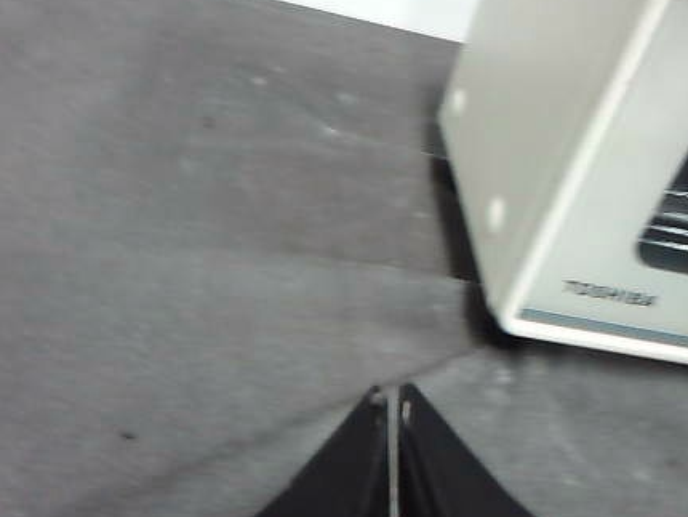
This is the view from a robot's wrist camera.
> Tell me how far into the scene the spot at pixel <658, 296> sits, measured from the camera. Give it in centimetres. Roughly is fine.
30cm
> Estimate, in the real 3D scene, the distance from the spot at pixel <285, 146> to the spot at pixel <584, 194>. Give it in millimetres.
228mm
